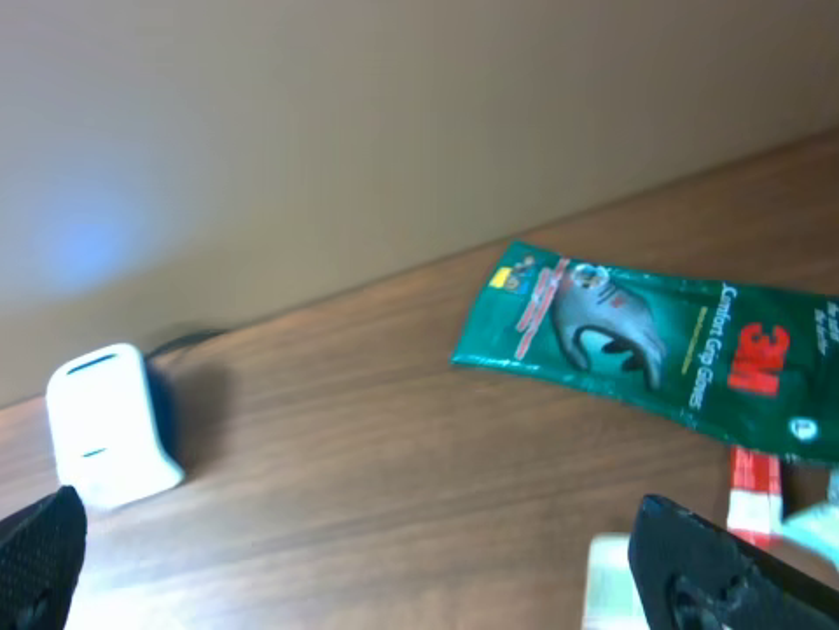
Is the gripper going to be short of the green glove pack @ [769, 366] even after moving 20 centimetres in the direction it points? Yes
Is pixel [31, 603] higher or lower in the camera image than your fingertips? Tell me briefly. Pixel [31, 603] is lower in the camera image.
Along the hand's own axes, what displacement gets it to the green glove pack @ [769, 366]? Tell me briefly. Go 28.9 centimetres right, 12.8 centimetres down and 27.6 centimetres forward.
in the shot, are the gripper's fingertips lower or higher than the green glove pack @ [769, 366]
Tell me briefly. In the shot, the gripper's fingertips appear lower than the green glove pack @ [769, 366].
